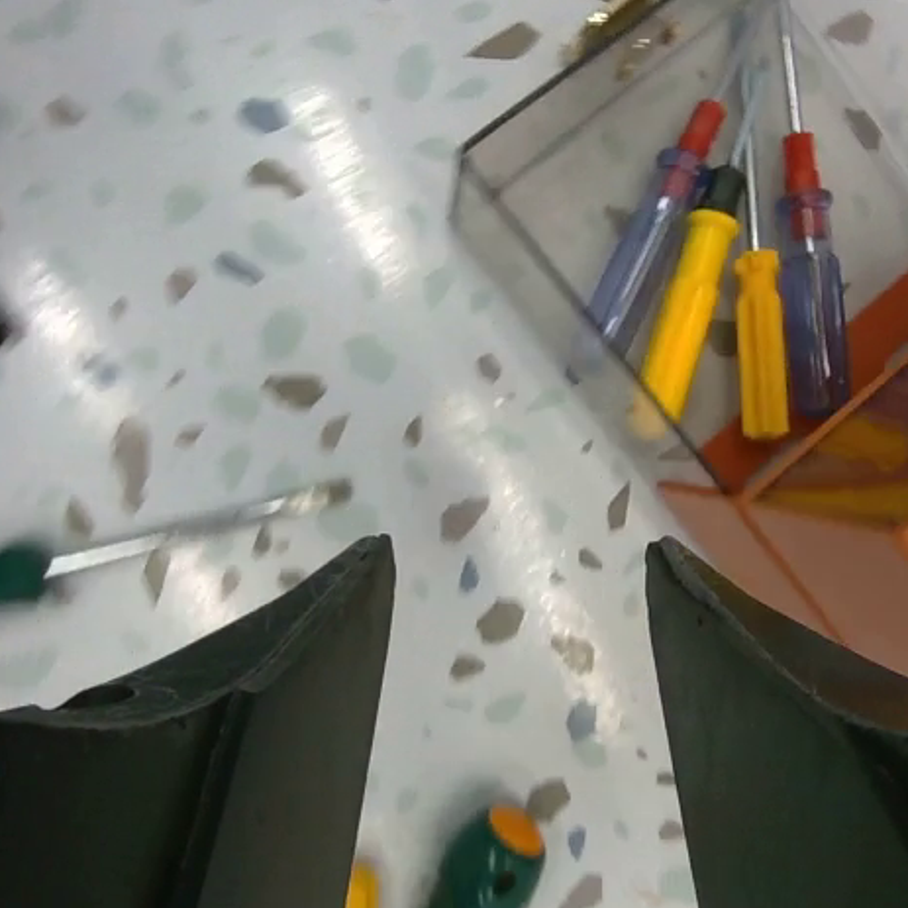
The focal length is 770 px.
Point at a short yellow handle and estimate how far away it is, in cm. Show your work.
Pixel: (679, 330)
Endpoints: (663, 305), (711, 320)
Size in the image = sqrt((711 - 663)^2 + (320 - 305)^2) = 50 px
True size: about 1.8 cm
Depth = focal length * true size / size in the image = 770 * 1.8 / 50 = 27.7 cm
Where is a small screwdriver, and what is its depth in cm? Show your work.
Pixel: (810, 289)
Endpoints: (779, 205), (830, 201)
Size in the image = sqrt((830 - 779)^2 + (205 - 201)^2) = 51 px
True size: about 1.8 cm
Depth = focal length * true size / size in the image = 770 * 1.8 / 51 = 27.2 cm
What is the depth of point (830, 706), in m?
0.07
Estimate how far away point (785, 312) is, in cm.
28.0
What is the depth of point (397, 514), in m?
0.28
